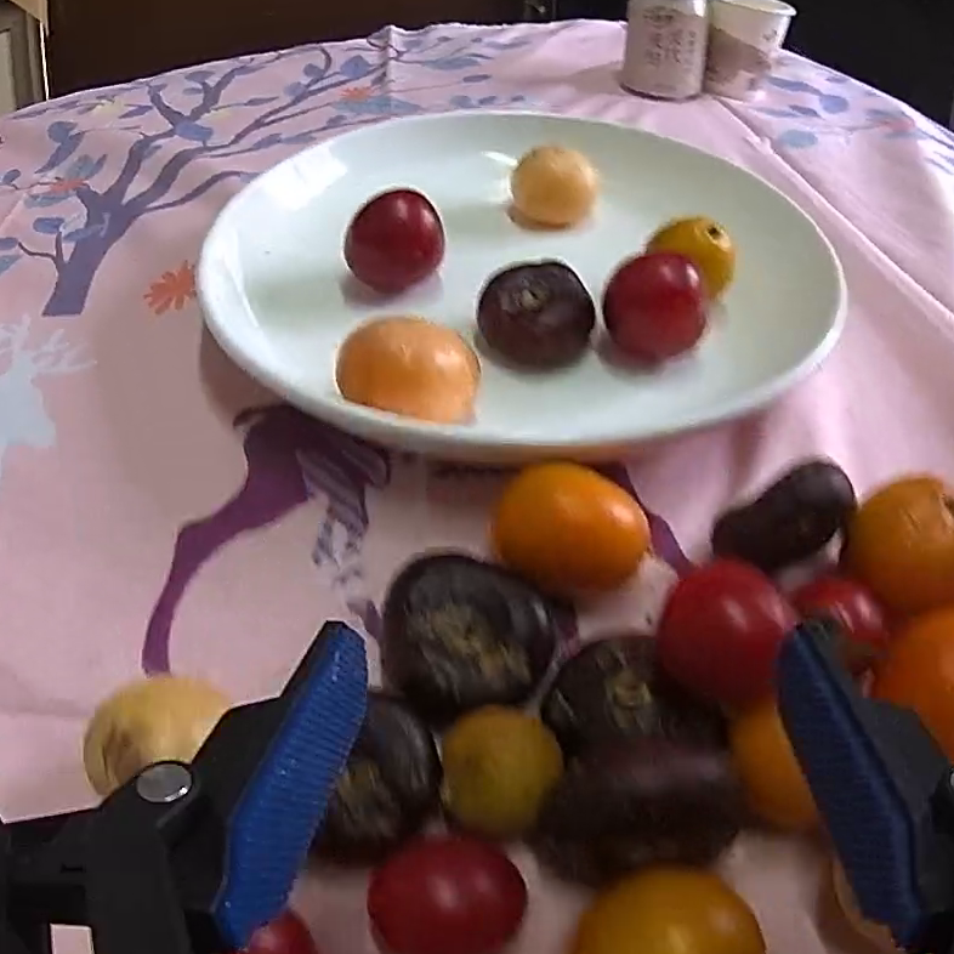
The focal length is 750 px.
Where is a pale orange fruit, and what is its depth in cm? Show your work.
Location: (408, 368)
Opposite edges: (335, 355), (479, 379)
Apparent size = sqrt((479 - 335)^2 + (379 - 355)^2) = 146 px
Real size: about 4.4 cm
Depth = focal length * real size / apparent size = 750 * 4.4 / 146 = 22.6 cm
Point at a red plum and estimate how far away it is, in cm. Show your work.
Location: (656, 304)
Opposite edges: (656, 253), (656, 363)
Apparent size = 363 - 253 = 110 px
Real size: about 3.9 cm
Depth = focal length * real size / apparent size = 750 * 3.9 / 110 = 26.6 cm
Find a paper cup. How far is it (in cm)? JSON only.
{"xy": [747, 43], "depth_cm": 51.5}
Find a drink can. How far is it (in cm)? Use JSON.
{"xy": [664, 38], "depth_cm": 50.2}
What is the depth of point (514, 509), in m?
0.189
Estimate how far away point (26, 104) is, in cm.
85.6
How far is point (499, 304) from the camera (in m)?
0.257
